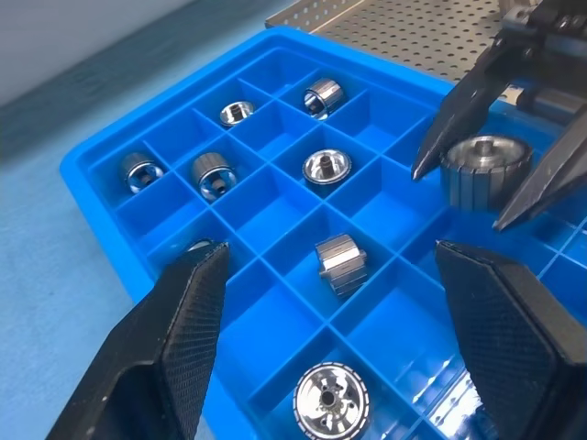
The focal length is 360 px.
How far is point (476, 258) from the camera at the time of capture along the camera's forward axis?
8.4 cm

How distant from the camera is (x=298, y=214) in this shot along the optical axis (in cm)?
26.5

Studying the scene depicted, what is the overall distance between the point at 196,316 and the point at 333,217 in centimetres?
16.2

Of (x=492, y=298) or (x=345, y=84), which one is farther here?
(x=345, y=84)

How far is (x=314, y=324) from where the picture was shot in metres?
0.213

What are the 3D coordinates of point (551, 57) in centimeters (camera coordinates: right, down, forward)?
(11.8, -7.6, 16.2)

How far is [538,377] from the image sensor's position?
0.062 metres

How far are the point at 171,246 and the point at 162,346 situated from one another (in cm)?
18.5

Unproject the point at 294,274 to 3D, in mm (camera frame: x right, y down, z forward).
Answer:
(0, 34, 238)

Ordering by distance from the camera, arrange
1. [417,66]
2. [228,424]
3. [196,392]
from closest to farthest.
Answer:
[196,392], [228,424], [417,66]

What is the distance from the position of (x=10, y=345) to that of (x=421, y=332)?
287 mm

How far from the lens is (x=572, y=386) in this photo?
58 millimetres

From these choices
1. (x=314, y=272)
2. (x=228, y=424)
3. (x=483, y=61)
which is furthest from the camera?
(x=314, y=272)

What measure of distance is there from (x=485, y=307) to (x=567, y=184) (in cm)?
8.8

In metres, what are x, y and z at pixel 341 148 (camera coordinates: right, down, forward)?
(0.035, -0.055, 0.267)

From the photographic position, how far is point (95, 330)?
25.0cm

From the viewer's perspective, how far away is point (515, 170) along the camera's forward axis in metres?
0.145

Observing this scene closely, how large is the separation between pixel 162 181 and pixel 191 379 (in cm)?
22.6

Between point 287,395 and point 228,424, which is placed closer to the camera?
point 228,424

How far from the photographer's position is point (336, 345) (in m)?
0.194

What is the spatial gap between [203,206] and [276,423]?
0.152 meters

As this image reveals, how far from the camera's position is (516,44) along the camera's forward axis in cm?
16.9

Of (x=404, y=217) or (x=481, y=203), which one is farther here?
(x=404, y=217)
